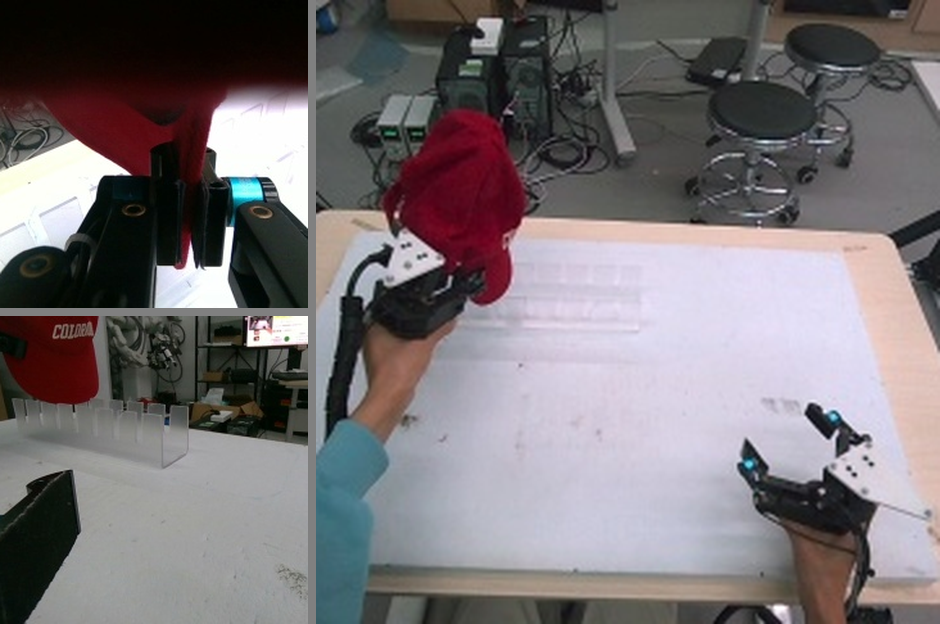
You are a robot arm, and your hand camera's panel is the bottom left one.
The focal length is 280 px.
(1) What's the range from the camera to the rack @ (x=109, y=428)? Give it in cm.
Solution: 37.6 centimetres
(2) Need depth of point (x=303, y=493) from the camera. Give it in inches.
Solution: 10.7 inches
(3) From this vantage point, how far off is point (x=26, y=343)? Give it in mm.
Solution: 369 millimetres
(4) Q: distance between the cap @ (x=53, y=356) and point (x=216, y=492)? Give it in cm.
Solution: 28.6 centimetres
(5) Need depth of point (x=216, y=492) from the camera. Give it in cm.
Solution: 28.4 centimetres
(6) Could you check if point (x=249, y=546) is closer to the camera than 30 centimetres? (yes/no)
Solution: yes
